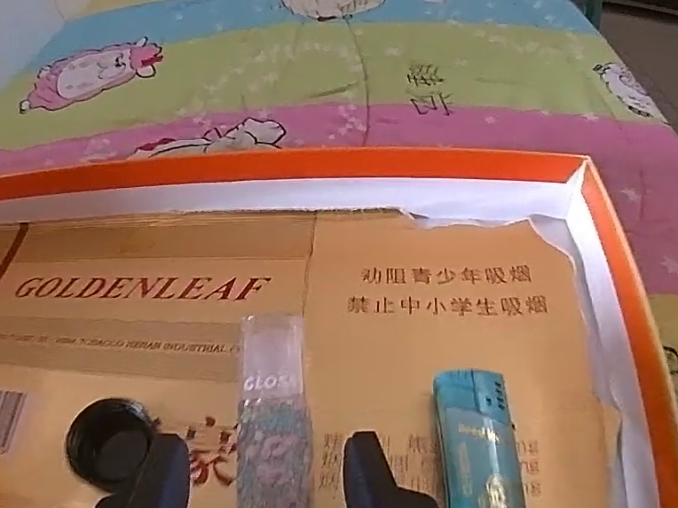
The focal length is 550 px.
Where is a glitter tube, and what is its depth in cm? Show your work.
Pixel: (272, 469)
Edge pixels: (235, 450), (312, 451)
Span in pixels = √((312 − 235)² + (451 − 450)²) = 77 px
Real span ≈ 2.1 cm
Depth = focal length × real span / span in pixels = 550 × 2.1 / 77 = 15.0 cm
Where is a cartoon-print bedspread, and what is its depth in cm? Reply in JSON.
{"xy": [366, 70], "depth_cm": 30.9}
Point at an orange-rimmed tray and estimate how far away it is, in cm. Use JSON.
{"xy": [623, 300], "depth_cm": 15.2}
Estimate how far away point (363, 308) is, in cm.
19.1
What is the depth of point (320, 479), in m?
0.154
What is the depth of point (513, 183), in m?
0.197
